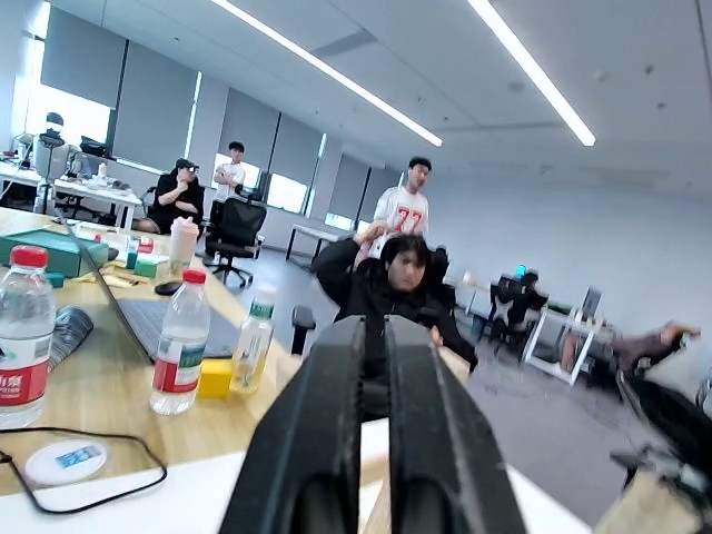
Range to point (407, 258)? approximately 113 cm
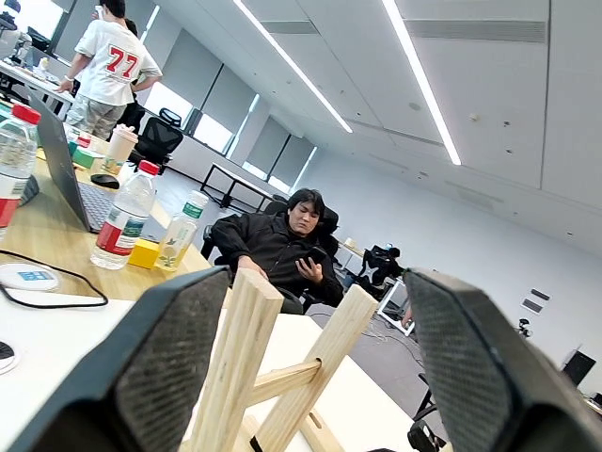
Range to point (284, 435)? approximately 33 cm
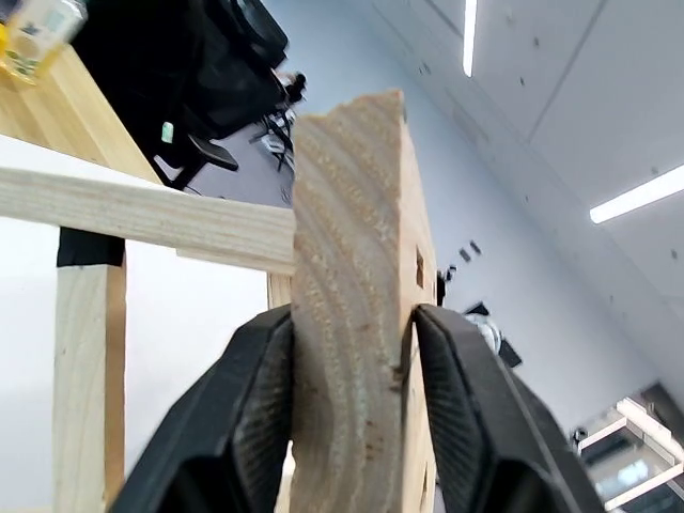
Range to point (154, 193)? approximately 11 cm
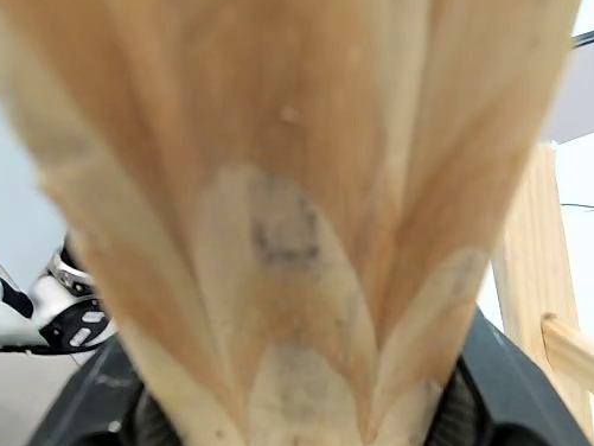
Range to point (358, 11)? approximately 4 cm
